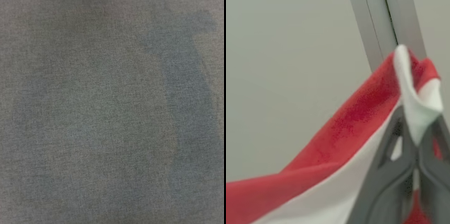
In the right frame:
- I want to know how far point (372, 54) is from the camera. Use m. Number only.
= 0.40
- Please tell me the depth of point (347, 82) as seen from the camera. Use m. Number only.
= 0.42
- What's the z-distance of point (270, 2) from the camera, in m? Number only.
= 0.42
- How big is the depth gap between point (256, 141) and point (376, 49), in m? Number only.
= 0.11
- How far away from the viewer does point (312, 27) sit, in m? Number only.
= 0.41
